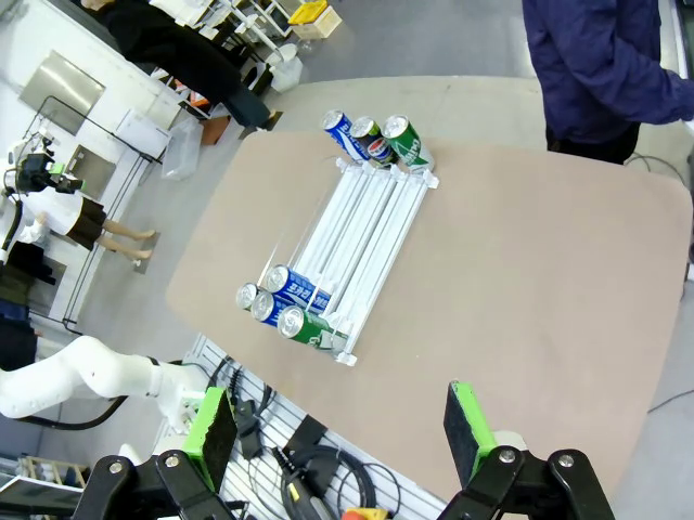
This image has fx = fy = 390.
point <566, 133> depth estimate	0.77 m
point <472, 176> or point <259, 44> in front	point <472, 176>
3D distance between point <259, 44> and point <214, 91>	1.23 m
further back: point <78, 381> or point <431, 128>	point <431, 128>
point <396, 91> camera distance	2.21 m
depth of point <214, 91>	2.27 m
